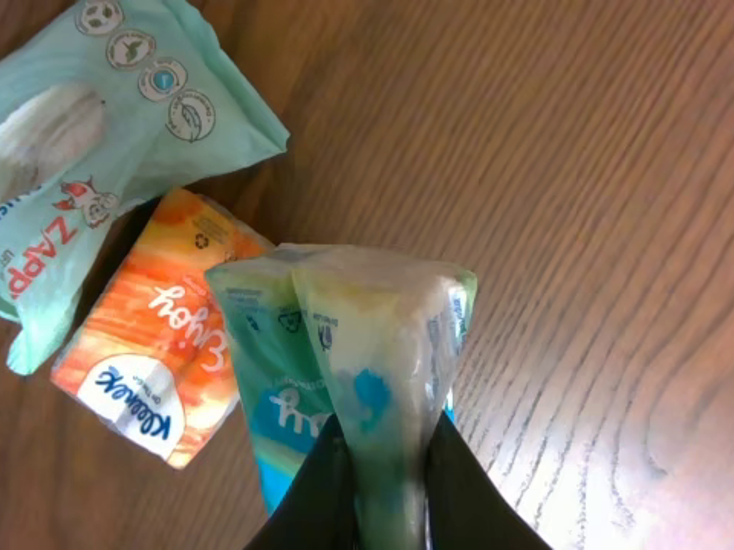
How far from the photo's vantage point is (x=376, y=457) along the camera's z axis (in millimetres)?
80

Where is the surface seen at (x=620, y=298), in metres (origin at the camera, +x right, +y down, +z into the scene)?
(0.098, 0.009, 0.190)

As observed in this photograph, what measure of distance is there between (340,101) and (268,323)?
10.8 centimetres

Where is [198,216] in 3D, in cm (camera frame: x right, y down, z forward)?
(-5.3, -1.8, 15.6)

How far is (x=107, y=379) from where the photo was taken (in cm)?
15.8

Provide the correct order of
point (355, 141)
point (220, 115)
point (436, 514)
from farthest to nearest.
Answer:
point (355, 141) → point (220, 115) → point (436, 514)

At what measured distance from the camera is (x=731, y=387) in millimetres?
196

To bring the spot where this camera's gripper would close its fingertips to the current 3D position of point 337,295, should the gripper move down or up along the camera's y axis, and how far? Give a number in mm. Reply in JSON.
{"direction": "up", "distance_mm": 31}

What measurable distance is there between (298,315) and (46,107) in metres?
0.111

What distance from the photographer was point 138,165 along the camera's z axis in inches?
5.85

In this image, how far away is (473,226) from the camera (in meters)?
0.185

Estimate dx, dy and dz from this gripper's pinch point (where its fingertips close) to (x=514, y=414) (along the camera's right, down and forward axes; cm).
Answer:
(5.6, 2.0, 9.8)

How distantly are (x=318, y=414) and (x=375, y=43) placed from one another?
0.445 ft

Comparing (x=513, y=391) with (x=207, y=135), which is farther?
(x=513, y=391)

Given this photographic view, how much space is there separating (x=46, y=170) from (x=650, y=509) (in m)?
0.251

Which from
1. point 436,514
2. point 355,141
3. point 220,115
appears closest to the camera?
point 436,514

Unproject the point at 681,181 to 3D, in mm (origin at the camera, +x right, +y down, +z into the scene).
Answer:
(120, -36, 186)

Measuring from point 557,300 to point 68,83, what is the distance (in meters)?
0.179

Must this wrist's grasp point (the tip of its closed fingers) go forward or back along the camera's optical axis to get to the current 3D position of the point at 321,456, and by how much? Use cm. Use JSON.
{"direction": "back", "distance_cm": 1.8}

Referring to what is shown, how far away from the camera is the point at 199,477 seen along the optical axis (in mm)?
190

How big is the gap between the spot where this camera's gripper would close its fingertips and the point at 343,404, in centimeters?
1.9

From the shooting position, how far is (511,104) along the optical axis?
0.592 feet

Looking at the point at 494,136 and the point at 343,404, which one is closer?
the point at 343,404

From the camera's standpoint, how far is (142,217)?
17.5cm

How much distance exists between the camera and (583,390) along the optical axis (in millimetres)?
193

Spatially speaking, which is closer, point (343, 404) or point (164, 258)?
point (343, 404)

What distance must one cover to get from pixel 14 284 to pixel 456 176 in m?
0.147
